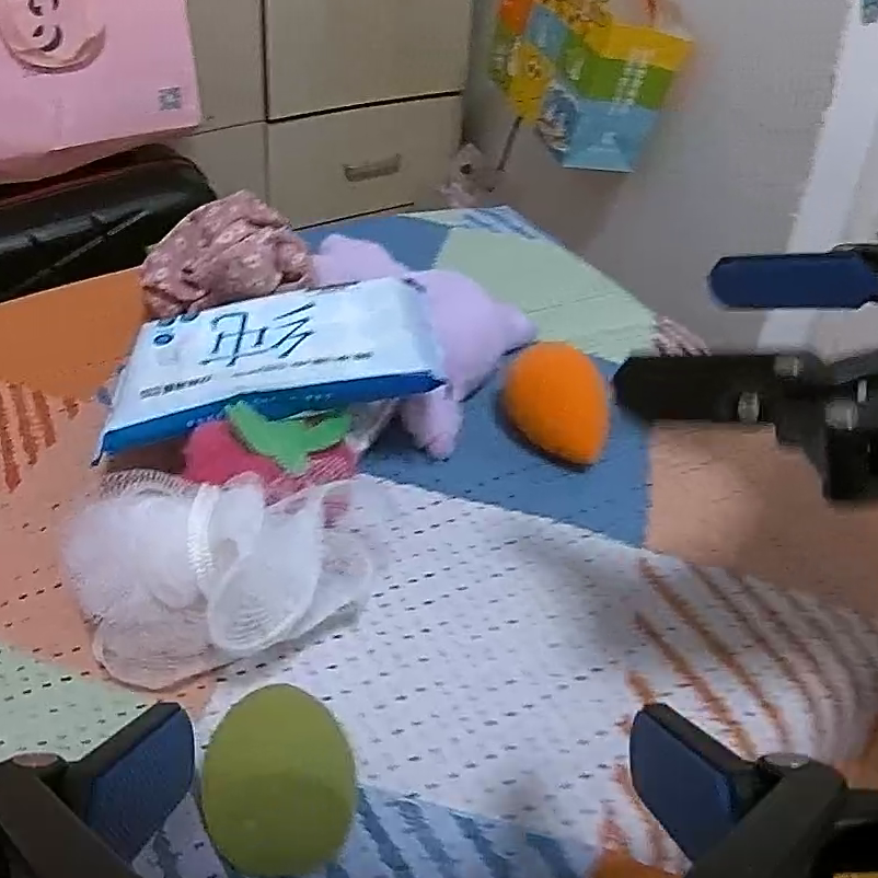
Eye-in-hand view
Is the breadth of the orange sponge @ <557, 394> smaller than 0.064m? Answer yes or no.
yes
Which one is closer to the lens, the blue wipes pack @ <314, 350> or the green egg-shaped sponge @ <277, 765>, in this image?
the green egg-shaped sponge
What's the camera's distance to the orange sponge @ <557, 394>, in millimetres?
~311mm
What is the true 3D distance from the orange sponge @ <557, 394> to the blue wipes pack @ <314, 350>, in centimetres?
~9.6cm
